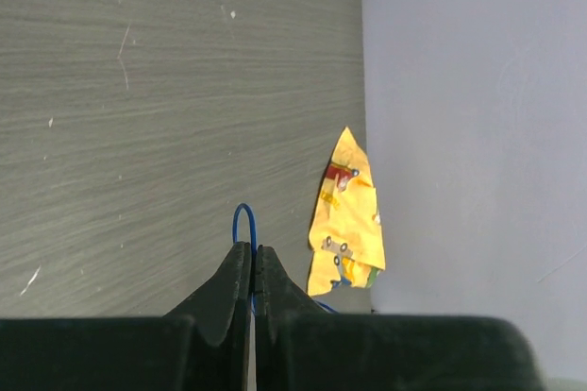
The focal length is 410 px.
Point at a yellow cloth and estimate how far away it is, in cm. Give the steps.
Position in the image: (344, 236)
Endpoints: (346, 127), (346, 284)
Apparent span = 284 - 127 = 157 px
True span: about 28.5 cm
Distance from the camera = focal length * true span / apparent span = 410 * 28.5 / 157 = 74.4 cm
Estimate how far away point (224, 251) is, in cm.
49.4
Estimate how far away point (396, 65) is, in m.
0.79
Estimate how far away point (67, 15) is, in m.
0.32
